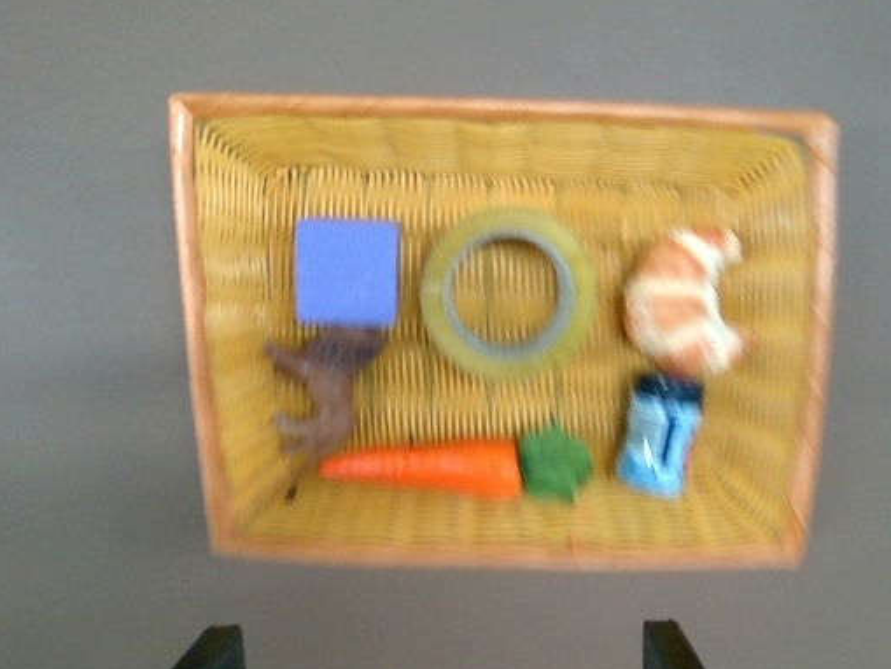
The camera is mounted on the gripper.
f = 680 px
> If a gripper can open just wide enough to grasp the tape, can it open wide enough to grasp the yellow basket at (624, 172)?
No.
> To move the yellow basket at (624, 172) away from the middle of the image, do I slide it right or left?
Right.
